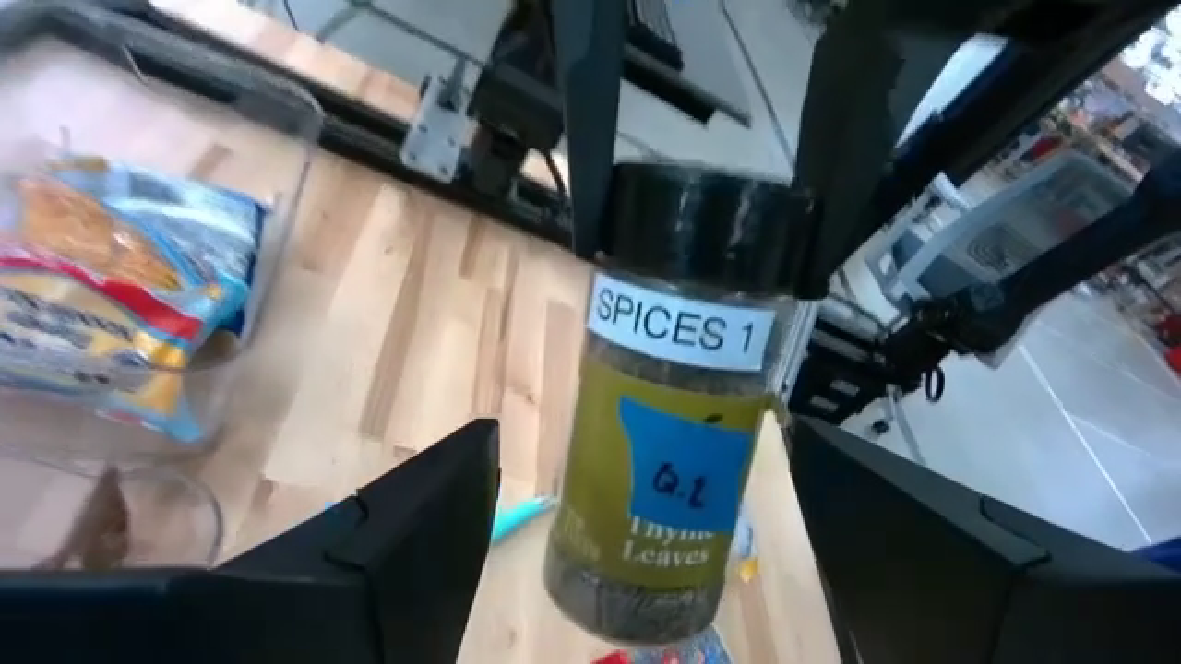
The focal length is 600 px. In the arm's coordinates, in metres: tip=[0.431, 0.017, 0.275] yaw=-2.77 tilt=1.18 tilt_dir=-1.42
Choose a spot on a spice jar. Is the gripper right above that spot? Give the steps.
Spice jar: at (674, 469)
Spot straight below the gripper: (603, 487)
Offset right in the picture ≈ 0.010 m
Offset up in the picture ≈ 0.001 m
Picture right, in the arm's axes = (cos(yaw), sin(yaw)) = (cos(-2.77), sin(-2.77)) = (-0.932, -0.363)
Picture up, in the arm's axes = (-sin(yaw), cos(yaw)) = (0.363, -0.932)
Move = offset right × picture right + offset up × picture up = 0.010 × (-0.932, -0.363) + 0.001 × (0.363, -0.932) = (-0.009, -0.005) m
New position = tip + move = (0.431, 0.017) + (-0.009, -0.005) = (0.422, 0.012) m
Length of the move = √((-0.009)² + (-0.005)²) = 0.010 m
Lined up (within 0.02 m)? 0.010 < 0.02, so yes
